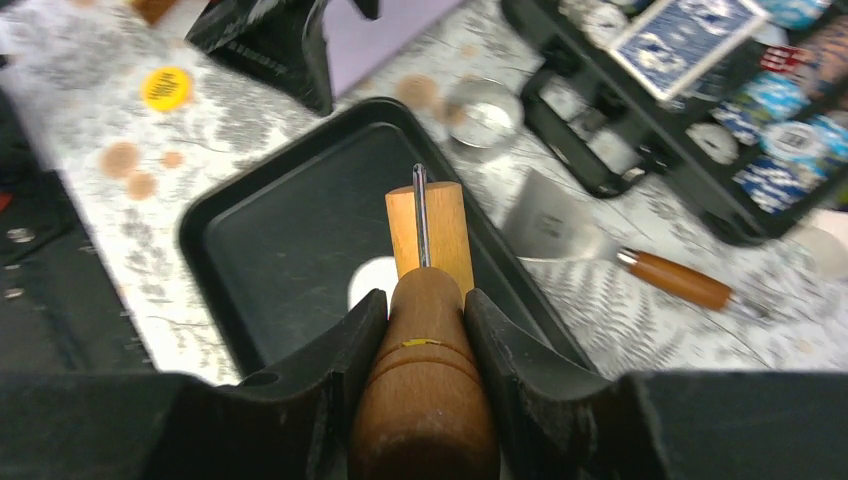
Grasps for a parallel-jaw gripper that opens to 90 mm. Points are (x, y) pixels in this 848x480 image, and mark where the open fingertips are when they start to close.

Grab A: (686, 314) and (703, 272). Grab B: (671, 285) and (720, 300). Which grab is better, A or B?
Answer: A

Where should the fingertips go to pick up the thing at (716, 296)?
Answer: [[656, 302], [674, 255]]

